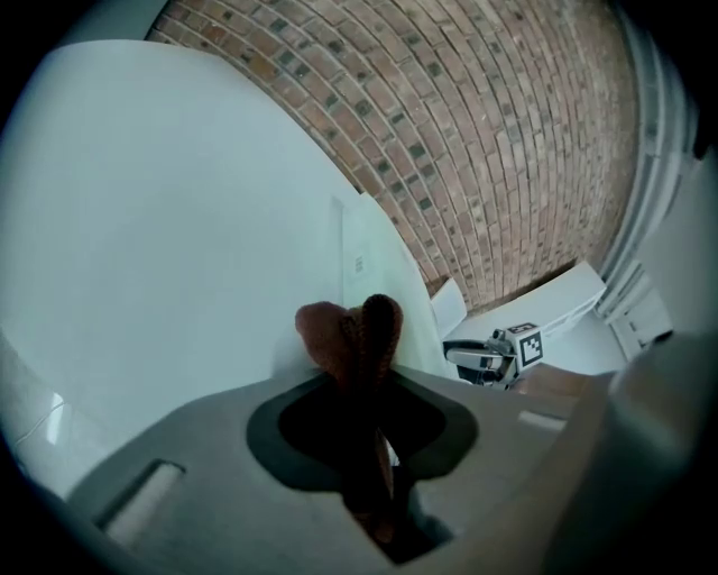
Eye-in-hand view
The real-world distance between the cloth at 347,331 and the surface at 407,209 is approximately 60.0 centimeters.
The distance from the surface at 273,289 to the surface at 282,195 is 12.8 centimeters.
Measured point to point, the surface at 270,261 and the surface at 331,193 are 24.6 centimeters apart.
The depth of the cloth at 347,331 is 9.5 centimeters.
